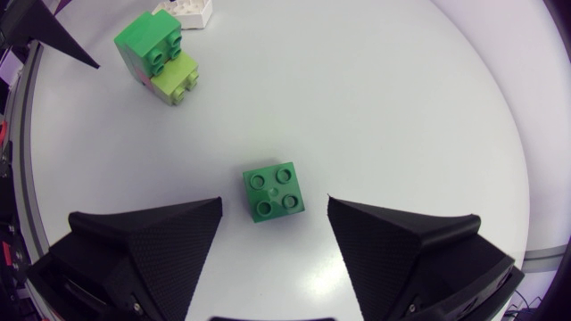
[INFO] direct distance pixel column 284, row 58–the loose green square brick at pixel column 274, row 193: 120 millimeters
[INFO] the loose green square brick at pixel column 274, row 193 depth (from camera): 119 millimeters
[INFO] pixel column 177, row 247 range from camera: 66 millimeters
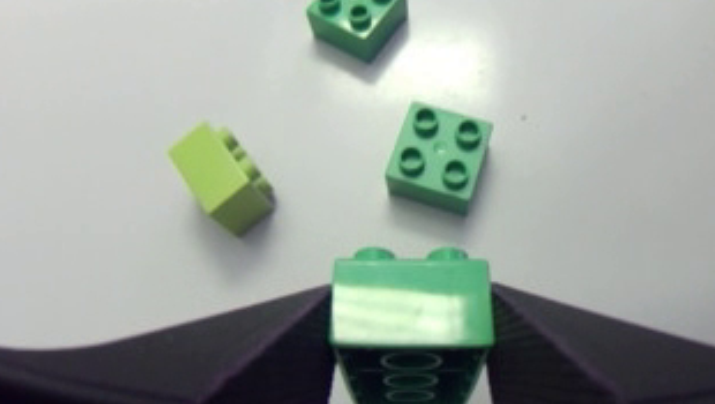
[INFO] direct distance the green brick at pixel column 411, row 328–pixel column 490, row 340: 16 millimeters
[INFO] pixel column 437, row 285 depth (from camera): 106 millimeters
[INFO] pixel column 460, row 342 range from camera: 100 millimeters
